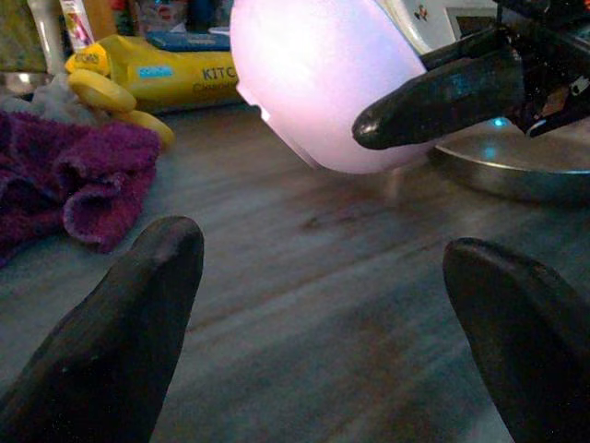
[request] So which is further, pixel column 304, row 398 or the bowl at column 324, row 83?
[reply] the bowl at column 324, row 83
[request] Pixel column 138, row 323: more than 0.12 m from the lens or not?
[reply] no
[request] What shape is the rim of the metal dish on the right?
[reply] The rim of the metal dish is rounded.
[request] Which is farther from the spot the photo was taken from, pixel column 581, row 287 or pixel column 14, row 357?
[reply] pixel column 581, row 287
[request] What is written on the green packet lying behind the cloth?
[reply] The packet is yellow, not green, and the word on it that can be read begins with "KITC".
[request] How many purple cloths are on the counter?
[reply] Just one.
